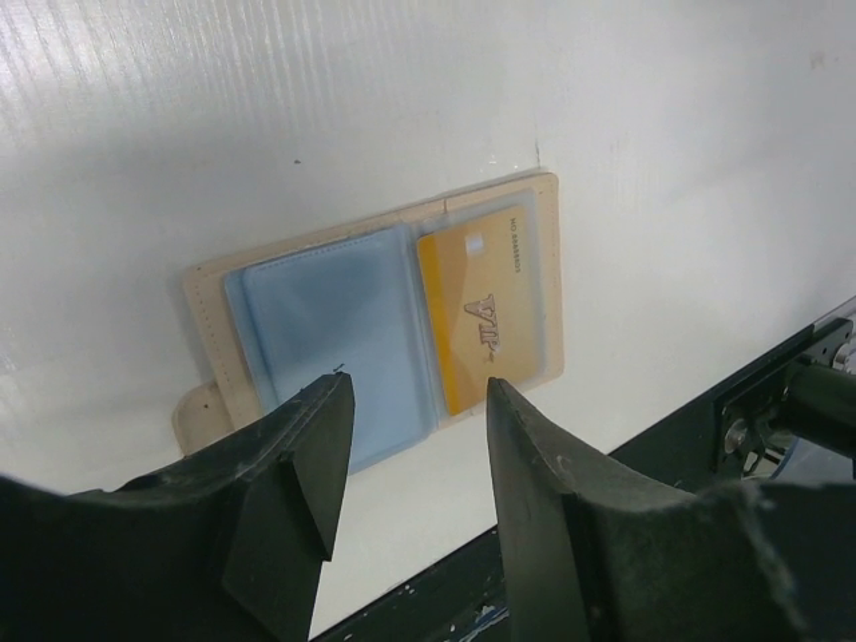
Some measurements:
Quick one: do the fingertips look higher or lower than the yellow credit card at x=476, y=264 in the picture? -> The fingertips are lower in the picture.
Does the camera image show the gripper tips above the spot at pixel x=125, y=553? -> Yes.
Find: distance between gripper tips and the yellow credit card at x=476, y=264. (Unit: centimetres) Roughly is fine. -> Distance is 9cm.
